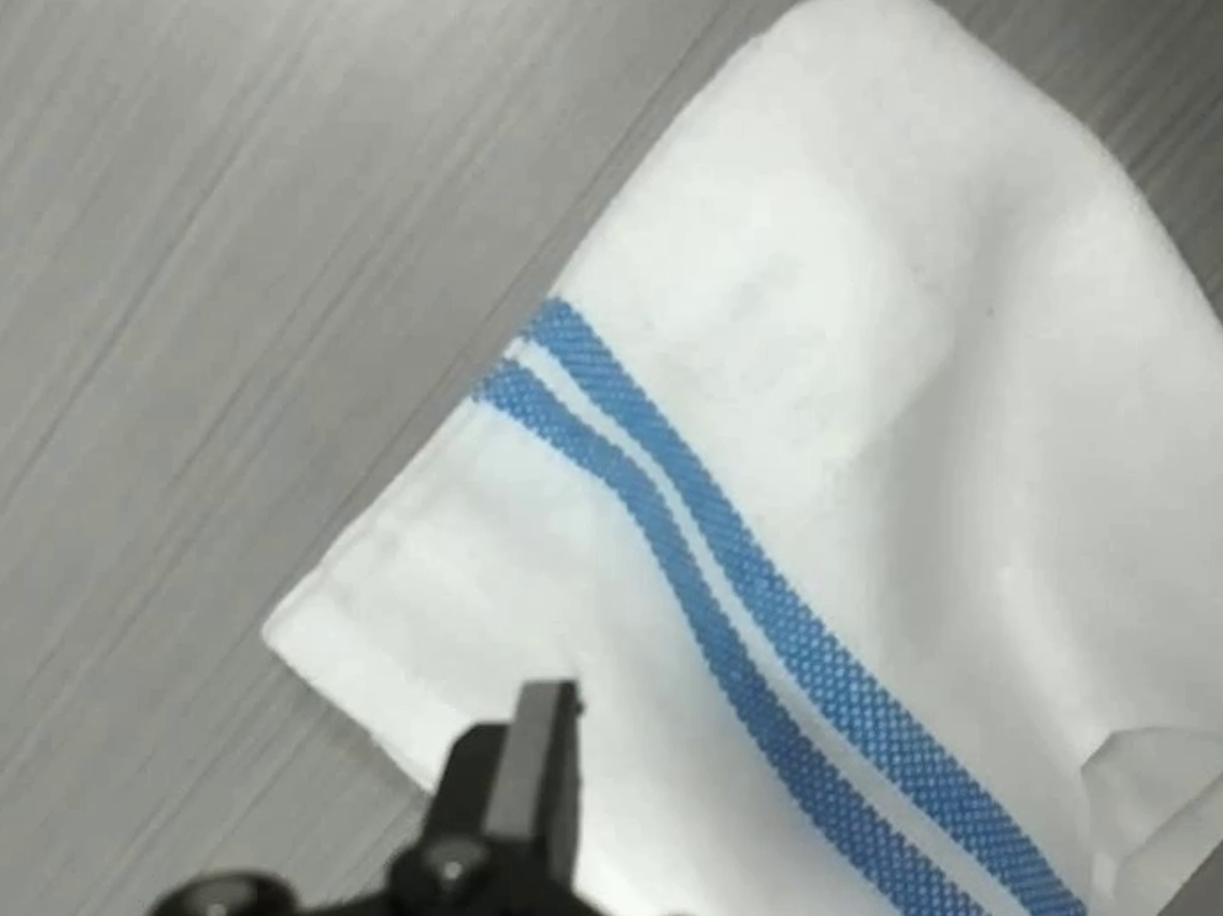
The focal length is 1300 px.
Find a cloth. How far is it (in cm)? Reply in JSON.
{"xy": [845, 494], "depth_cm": 19.3}
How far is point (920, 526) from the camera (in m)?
0.198
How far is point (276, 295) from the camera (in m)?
0.238
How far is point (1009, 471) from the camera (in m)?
0.199
